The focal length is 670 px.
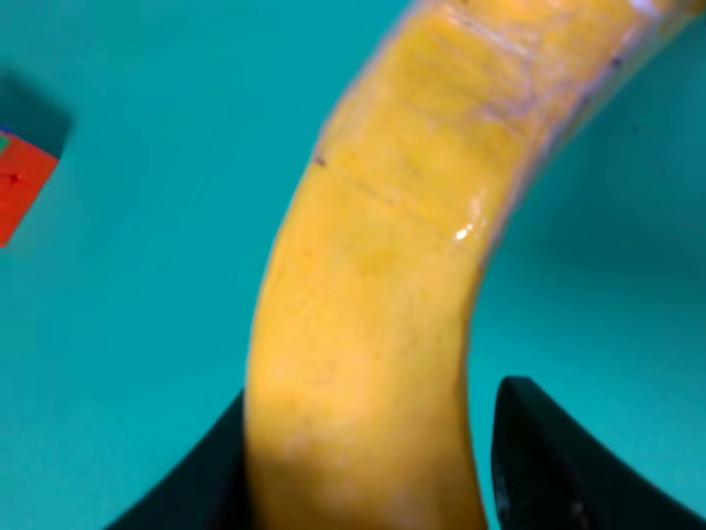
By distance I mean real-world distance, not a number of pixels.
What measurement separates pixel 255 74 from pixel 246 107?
17 mm

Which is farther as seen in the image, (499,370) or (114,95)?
(114,95)

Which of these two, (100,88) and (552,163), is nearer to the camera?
(552,163)

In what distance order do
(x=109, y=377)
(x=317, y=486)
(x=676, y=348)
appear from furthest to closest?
1. (x=109, y=377)
2. (x=676, y=348)
3. (x=317, y=486)

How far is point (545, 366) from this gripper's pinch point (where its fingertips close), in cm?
18.4

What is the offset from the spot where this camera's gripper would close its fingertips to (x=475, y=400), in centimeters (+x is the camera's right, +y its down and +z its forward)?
(4.7, 2.7, 16.8)

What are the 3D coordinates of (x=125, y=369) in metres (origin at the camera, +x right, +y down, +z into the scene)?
(-0.111, 0.048, 0.320)

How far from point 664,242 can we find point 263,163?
0.611ft

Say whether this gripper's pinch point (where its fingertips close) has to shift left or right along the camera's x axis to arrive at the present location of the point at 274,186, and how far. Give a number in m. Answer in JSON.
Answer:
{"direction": "left", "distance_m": 0.044}

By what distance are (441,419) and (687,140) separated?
10.24 inches

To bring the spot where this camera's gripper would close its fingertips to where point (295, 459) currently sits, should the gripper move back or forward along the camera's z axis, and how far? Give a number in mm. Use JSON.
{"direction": "back", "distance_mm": 37}

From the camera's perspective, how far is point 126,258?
32.8cm

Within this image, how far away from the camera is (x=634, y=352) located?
0.940ft

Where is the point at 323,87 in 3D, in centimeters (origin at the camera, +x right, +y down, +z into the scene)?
(-1.7, -8.8, 32.6)

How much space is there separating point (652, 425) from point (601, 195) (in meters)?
0.100

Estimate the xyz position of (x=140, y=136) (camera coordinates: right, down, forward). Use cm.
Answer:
(-10.9, -6.6, 33.7)

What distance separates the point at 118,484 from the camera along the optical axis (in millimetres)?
310

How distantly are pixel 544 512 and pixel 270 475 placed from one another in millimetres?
35

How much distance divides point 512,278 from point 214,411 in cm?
14.9

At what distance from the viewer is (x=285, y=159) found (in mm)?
324

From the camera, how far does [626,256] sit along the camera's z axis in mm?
294

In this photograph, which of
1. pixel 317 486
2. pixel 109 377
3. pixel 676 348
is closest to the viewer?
pixel 317 486

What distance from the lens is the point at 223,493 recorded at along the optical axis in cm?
8.0

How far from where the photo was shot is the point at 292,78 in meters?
0.329

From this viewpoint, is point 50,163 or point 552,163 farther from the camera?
point 50,163

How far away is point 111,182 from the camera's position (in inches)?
13.22

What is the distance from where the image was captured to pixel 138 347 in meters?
0.320
